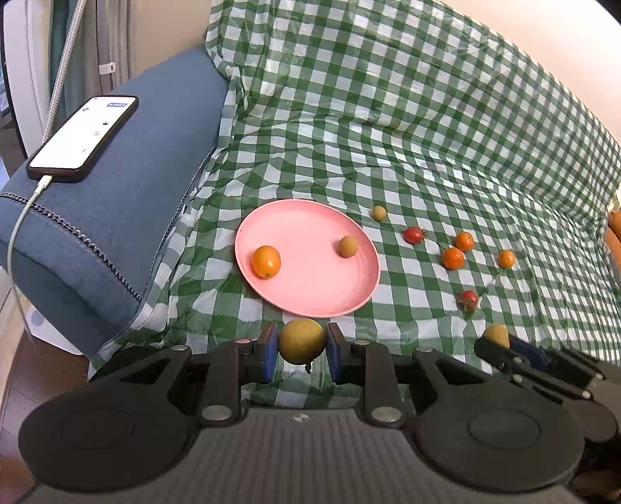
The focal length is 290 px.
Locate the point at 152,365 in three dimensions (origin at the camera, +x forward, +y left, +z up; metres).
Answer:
(0.080, 0.049, -0.034)

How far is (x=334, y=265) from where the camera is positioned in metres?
0.410

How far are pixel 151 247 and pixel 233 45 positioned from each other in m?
0.497

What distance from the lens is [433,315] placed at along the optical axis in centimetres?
39.8

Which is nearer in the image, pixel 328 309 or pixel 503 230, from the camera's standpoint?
pixel 328 309

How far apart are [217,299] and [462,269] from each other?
426 mm

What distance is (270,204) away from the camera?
0.425 metres

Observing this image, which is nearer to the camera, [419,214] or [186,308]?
[186,308]

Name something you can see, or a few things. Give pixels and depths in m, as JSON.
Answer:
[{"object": "small tan fruit", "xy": [348, 246], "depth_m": 0.413}, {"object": "blue armrest", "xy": [117, 194], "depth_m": 0.230}, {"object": "yellow-green round fruit", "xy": [302, 341], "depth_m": 0.130}, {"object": "pink plate", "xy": [311, 287], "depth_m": 0.377}, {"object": "orange fruit", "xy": [266, 262], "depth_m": 0.355}, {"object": "phone", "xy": [84, 137], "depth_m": 0.213}]

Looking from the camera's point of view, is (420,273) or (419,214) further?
(419,214)

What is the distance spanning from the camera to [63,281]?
168 millimetres

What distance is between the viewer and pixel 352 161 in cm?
60.2

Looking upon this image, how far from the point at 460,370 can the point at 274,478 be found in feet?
0.223

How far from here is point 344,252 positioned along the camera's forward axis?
16.37 inches

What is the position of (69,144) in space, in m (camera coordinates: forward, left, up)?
(0.201, 0.234, 0.116)

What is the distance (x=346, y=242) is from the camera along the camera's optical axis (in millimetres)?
415

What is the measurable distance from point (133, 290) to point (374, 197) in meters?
0.457

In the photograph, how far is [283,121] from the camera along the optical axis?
61.2 centimetres
